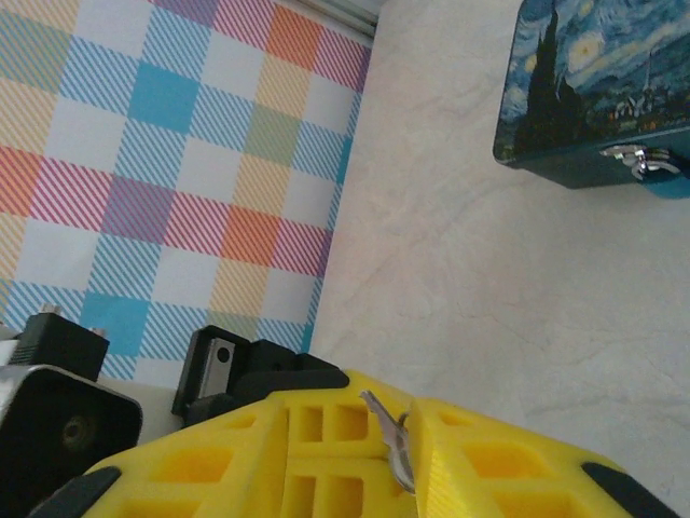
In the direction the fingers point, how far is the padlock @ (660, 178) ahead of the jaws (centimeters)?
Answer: Approx. 17.1 centimeters
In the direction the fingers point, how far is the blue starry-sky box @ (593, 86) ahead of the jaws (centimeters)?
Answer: Approx. 18.9 centimeters
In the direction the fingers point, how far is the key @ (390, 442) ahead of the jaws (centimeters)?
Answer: Approx. 0.8 centimeters
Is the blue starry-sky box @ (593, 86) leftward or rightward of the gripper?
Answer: Right
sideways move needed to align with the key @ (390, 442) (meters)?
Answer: Right 0.011 meters
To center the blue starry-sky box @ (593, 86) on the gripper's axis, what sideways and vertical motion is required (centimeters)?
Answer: Right 14.1 centimeters, up 5.6 centimeters
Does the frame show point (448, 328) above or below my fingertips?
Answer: Above
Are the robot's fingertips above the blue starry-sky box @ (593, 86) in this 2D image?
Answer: No
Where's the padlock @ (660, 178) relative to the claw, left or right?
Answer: Right
